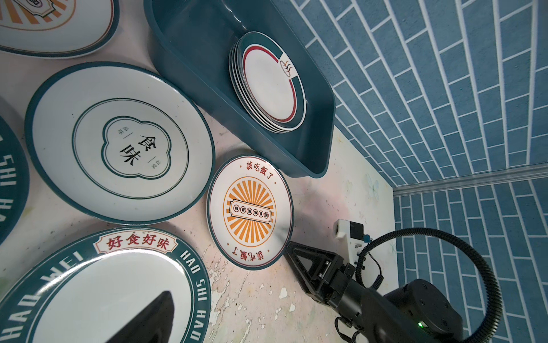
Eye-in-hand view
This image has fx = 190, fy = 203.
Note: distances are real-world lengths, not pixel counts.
**How far is pixel column 484, row 202 to pixel column 78, row 199?**
111.3cm

**How far is pixel column 40, row 157 to pixel column 103, row 205?**
6.4cm

**How far is pixel column 238, row 290 to pixel column 425, row 309?**
24.0cm

